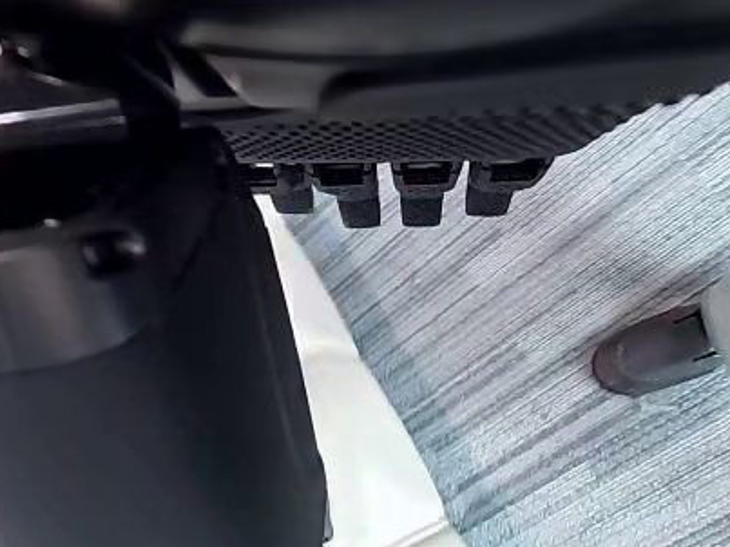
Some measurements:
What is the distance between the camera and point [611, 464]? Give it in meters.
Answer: It's about 0.557 m away.
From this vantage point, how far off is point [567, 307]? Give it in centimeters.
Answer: It's 59.9 cm away.
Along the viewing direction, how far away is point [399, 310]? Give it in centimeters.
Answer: Roughly 69.2 cm.
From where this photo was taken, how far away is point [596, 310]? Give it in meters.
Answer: Its depth is about 0.585 m.
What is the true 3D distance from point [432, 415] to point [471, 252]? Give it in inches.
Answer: roughly 8.0 in
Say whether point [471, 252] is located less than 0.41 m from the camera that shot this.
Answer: No.
